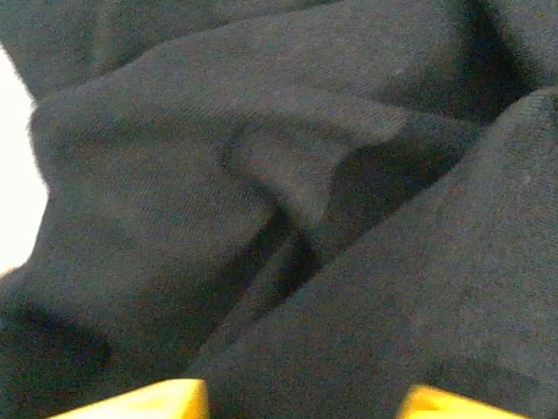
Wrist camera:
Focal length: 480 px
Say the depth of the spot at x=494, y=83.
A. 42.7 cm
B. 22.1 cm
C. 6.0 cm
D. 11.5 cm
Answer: D.
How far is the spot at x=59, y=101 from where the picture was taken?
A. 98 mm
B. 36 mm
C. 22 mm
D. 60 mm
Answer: A.
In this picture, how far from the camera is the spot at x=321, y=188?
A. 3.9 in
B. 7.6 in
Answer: A.
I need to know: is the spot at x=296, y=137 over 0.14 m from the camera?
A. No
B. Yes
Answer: A.
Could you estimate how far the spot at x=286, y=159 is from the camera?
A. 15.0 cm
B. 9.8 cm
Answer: B.
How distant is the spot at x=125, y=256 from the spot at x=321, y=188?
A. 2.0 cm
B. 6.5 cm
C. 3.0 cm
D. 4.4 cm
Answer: D.
